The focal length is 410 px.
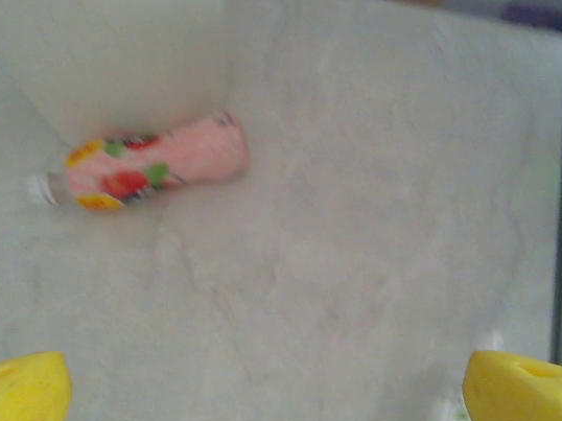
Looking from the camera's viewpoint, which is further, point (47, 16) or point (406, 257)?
point (406, 257)

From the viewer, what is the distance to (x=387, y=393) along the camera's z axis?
1.057 ft

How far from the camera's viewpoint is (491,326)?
0.350 metres

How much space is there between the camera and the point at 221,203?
1.362 ft

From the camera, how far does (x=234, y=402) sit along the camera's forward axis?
0.319 m

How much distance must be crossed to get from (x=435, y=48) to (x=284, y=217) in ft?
1.037

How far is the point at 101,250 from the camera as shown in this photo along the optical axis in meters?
0.389

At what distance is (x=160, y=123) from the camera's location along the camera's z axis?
430mm

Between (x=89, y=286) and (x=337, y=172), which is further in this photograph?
(x=337, y=172)

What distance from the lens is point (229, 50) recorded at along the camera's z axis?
537 millimetres

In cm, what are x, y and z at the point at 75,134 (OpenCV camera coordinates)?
(-21.3, -7.9, 41.7)

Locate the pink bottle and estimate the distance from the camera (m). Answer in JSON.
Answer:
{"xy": [160, 165], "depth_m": 0.379}

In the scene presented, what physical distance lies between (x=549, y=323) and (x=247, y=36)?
0.473 meters

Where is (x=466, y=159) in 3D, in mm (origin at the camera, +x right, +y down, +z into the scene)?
(196, -54, 442)

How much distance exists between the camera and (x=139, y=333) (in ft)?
1.138

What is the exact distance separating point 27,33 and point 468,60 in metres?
0.483

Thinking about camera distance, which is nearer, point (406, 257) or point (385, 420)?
point (385, 420)

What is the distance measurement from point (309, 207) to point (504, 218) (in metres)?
0.188
